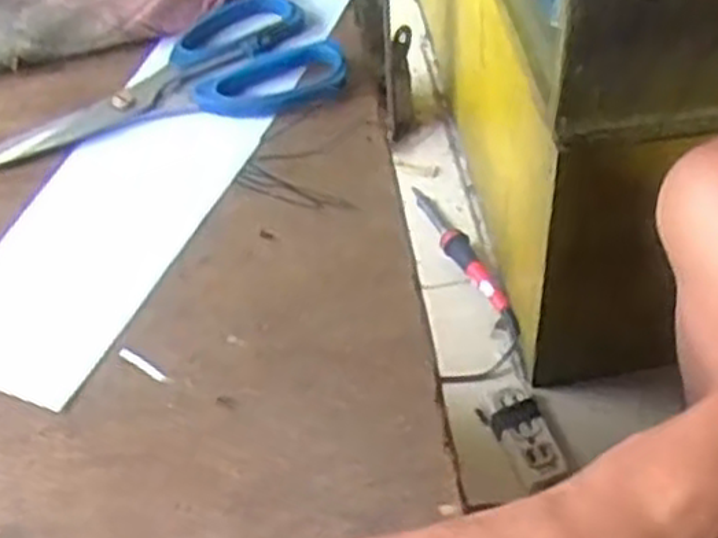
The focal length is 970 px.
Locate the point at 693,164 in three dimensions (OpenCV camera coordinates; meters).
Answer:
(0.169, -0.053, 0.473)

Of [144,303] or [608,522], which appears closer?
[608,522]

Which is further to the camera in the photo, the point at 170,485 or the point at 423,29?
the point at 423,29

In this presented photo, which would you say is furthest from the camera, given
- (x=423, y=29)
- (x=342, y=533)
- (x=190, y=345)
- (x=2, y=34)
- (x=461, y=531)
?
(x=423, y=29)

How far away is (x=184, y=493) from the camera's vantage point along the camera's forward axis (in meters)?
0.361

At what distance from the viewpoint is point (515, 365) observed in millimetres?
963

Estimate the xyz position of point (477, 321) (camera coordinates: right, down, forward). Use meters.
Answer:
(0.124, 0.056, 1.006)

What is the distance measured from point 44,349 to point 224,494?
0.101m

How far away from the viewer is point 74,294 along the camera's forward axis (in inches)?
16.54

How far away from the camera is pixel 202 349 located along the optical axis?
1.314ft

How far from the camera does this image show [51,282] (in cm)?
42.6

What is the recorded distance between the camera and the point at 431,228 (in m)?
1.101

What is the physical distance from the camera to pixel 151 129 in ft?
1.579

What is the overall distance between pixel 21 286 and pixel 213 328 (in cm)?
8.6

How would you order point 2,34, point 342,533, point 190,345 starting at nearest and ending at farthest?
point 342,533 → point 190,345 → point 2,34

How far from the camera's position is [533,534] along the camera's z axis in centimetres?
25.4

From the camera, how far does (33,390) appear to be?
391mm

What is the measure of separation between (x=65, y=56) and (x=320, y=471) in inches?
11.09

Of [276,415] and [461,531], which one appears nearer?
[461,531]

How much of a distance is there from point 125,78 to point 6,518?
24.6 cm

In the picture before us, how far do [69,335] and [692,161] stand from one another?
304 mm

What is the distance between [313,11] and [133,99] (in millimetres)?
116

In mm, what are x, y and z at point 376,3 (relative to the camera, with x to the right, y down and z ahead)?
(21, -296, 1078)
